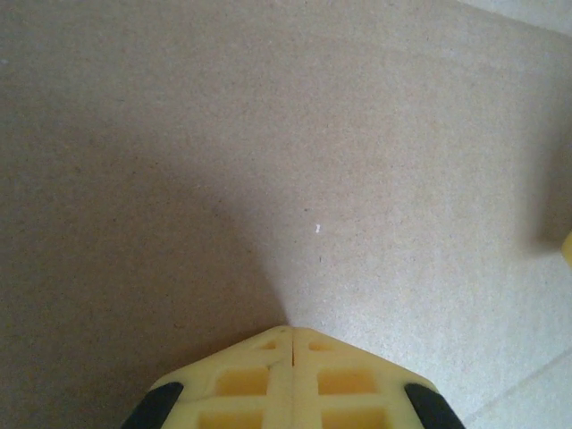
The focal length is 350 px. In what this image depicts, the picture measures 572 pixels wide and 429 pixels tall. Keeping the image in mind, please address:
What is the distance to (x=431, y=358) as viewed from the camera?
13.3 centimetres

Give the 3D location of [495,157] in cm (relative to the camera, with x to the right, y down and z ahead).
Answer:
(8.5, -2.4, 14.0)

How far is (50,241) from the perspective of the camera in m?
0.07

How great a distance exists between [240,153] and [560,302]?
197 mm

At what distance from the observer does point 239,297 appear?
0.09 m

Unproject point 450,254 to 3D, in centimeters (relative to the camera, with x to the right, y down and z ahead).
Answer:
(6.3, 1.4, 13.2)

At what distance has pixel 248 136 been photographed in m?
0.09

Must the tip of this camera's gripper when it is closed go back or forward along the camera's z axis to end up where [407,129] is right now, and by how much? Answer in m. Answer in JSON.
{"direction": "forward", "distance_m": 0.020}

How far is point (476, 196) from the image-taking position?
5.38 inches

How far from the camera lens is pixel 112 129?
71 mm

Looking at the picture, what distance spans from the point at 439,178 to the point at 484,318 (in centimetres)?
7.0

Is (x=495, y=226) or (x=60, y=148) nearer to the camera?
(x=60, y=148)

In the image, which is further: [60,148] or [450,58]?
[450,58]

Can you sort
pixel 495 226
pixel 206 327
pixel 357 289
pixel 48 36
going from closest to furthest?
pixel 48 36 → pixel 206 327 → pixel 357 289 → pixel 495 226

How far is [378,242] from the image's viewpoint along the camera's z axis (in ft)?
0.37

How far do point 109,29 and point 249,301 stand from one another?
6.8cm

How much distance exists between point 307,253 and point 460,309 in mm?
81

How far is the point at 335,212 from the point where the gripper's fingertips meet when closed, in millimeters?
39

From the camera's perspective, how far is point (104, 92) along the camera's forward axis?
69mm

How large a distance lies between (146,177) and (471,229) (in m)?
0.12

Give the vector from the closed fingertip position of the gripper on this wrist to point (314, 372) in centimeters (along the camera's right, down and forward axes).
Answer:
(0.4, -0.4, -2.5)

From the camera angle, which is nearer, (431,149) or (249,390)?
(249,390)

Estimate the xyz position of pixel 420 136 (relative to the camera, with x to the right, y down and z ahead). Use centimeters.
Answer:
(4.5, -2.7, 11.7)

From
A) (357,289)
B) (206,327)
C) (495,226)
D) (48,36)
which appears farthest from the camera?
(495,226)

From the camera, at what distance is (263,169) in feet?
0.29

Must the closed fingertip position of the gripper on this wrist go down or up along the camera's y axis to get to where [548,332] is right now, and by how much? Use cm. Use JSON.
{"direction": "down", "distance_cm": 2.7}

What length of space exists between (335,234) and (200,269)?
0.133 feet
